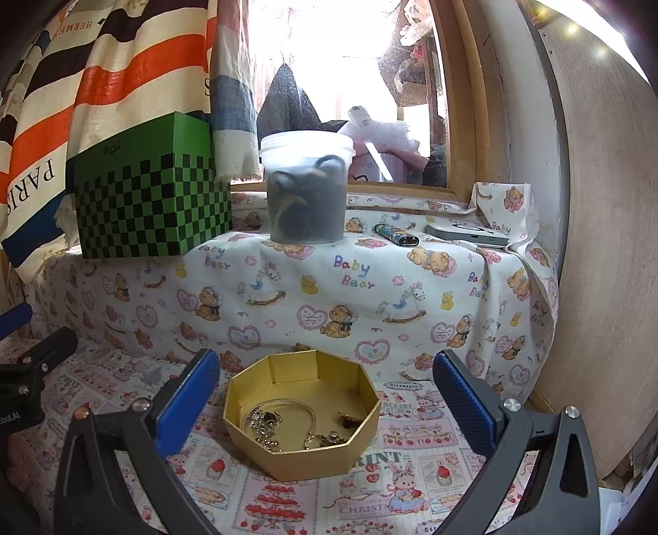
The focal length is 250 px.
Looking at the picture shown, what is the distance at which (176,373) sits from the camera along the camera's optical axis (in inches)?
9.48

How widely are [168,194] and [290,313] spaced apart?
0.158m

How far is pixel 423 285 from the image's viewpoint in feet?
0.706

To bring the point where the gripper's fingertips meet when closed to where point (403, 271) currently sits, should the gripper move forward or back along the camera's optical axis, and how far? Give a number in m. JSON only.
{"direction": "forward", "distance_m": 0.083}

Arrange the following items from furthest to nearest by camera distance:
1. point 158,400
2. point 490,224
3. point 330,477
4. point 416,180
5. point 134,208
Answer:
point 416,180 > point 490,224 > point 134,208 > point 330,477 > point 158,400

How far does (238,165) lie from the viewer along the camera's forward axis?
0.237m

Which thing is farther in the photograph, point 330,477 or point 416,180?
point 416,180

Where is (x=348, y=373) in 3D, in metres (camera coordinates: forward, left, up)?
(0.229, -0.020, -0.091)

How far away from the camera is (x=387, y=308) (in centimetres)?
22.5

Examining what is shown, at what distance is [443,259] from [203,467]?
0.269 metres

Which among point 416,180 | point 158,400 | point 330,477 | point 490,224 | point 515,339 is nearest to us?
point 158,400

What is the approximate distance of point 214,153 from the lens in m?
0.238

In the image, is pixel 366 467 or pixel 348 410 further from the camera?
pixel 348 410

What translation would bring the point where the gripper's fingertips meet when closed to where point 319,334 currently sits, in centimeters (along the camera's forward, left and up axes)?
(11.3, 0.9, -1.9)

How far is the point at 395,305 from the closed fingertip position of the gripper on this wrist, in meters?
0.111

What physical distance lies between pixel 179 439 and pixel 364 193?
13.67 inches

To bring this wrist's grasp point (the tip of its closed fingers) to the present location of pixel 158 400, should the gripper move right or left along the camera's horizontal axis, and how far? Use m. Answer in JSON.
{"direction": "left", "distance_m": 0.057}

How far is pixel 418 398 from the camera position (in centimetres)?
22.9

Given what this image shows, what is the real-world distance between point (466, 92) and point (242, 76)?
347 mm

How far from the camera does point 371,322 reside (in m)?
0.235

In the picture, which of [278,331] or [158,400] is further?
[278,331]

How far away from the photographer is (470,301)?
227 mm

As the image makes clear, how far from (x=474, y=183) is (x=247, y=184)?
332 mm

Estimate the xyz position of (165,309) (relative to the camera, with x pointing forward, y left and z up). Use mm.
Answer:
(242, 183, -36)

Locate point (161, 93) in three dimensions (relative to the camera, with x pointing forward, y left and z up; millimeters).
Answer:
(227, 238, 263)

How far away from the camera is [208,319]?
0.240 m

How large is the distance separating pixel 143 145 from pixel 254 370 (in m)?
0.237
